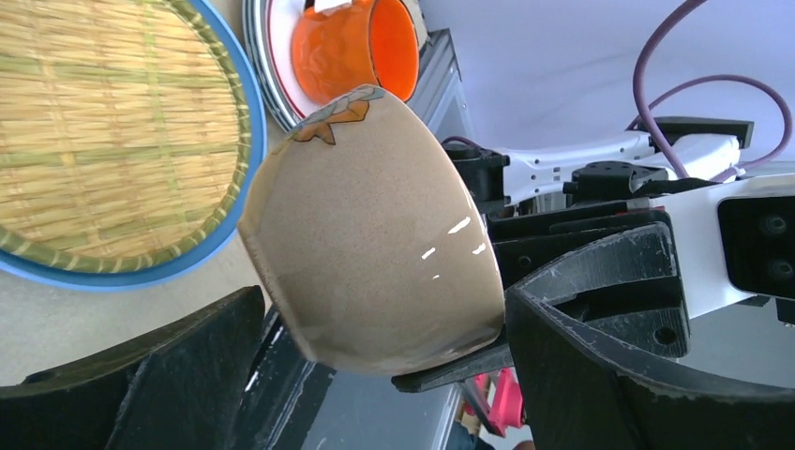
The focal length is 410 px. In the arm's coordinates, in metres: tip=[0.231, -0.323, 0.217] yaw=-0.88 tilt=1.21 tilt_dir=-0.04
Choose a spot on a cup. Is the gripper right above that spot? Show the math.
Cup: at (363, 232)
Spot straight below the gripper: (124, 256)
Error right in the picture ≈ -0.031 m (as if seen from straight overhead; perspective puts the point's pixel right of the landing spot)
Error up in the picture ≈ 0.025 m
Picture right, in the arm's axes = (cos(yaw), sin(yaw)) = (cos(-0.88), sin(-0.88)) = (0.637, -0.771)
Picture up, in the arm's axes = (-sin(yaw), cos(yaw)) = (0.771, 0.637)
Move = error right × picture right + error up × picture up = -0.031 × (0.637, -0.771) + 0.025 × (0.771, 0.637) = (0.000, 0.040) m
Goal = tip + move = (0.231, -0.323) + (0.000, 0.040) = (0.231, -0.283) m
Length of the move = √(0.000² + 0.040²) = 0.040 m
Lined up (within 0.02 m)? 0.040 ≥ 0.02, so no
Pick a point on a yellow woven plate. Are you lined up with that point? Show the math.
Yellow woven plate: at (125, 133)
Spot straight below the gripper: (124, 256)
Error right in the picture ≈ 0.007 m
Error up in the picture ≈ 0.072 m
Picture right, in the arm's axes = (cos(yaw), sin(yaw)) = (cos(-0.88), sin(-0.88)) = (0.637, -0.771)
Picture up, in the arm's axes = (-sin(yaw), cos(yaw)) = (0.771, 0.637)
Move = error right × picture right + error up × picture up = 0.007 × (0.637, -0.771) + 0.072 × (0.771, 0.637) = (0.060, 0.040) m
Goal = tip + move = (0.231, -0.323) + (0.060, 0.040) = (0.291, -0.283) m
Length of the move = √(0.060² + 0.040²) = 0.072 m
Lined up (within 0.02 m)? 0.072 ≥ 0.02, so no
